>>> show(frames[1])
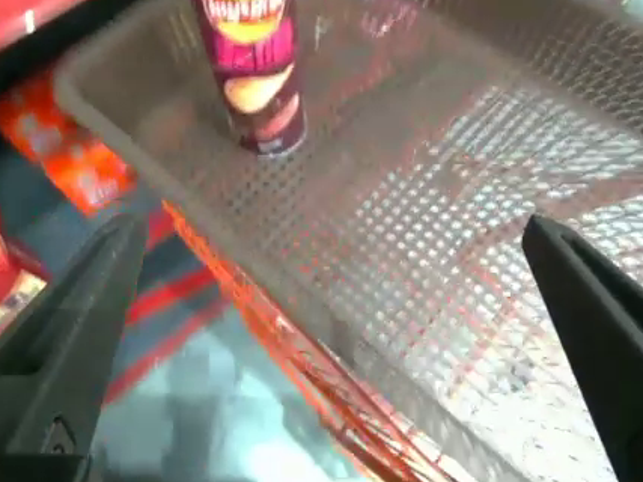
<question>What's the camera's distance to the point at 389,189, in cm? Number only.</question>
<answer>42.3</answer>
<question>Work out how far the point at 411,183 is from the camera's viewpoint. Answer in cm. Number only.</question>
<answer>42.5</answer>
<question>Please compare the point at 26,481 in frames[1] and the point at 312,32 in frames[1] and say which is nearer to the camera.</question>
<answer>point at 26,481 in frames[1]</answer>
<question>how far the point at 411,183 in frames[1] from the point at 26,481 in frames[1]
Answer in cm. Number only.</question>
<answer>39.2</answer>
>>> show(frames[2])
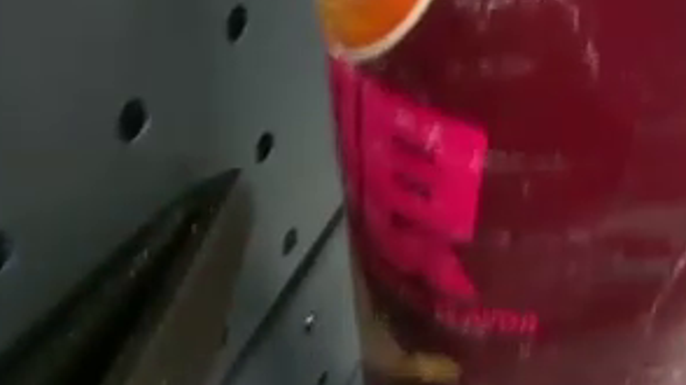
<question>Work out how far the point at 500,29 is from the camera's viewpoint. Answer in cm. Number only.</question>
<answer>6.5</answer>
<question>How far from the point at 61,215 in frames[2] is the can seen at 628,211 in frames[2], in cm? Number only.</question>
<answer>6.6</answer>
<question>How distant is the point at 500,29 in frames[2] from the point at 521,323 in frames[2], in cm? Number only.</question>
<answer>3.5</answer>
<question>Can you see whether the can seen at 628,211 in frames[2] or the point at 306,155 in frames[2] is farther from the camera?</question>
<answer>point at 306,155 in frames[2]</answer>
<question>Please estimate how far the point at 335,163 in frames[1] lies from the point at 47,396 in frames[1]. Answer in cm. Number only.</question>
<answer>37.5</answer>
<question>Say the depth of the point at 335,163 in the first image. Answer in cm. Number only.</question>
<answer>43.0</answer>
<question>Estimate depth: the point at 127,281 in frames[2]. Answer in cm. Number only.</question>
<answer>10.0</answer>
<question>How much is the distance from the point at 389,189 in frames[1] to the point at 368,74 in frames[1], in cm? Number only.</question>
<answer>11.7</answer>
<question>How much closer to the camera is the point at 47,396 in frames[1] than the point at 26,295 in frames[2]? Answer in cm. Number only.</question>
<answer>2.6</answer>
